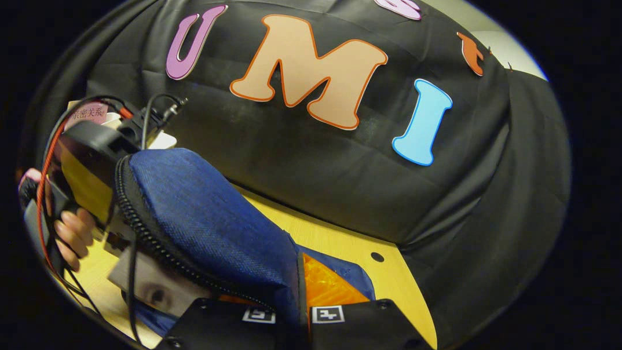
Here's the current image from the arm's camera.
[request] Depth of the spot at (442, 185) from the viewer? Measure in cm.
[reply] 52.0 cm
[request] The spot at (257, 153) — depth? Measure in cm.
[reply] 49.4 cm
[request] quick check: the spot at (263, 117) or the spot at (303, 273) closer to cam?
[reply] the spot at (303, 273)
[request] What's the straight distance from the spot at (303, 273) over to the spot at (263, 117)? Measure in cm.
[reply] 44.2 cm
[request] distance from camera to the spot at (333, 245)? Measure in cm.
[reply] 49.0 cm
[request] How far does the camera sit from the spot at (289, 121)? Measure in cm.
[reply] 45.9 cm
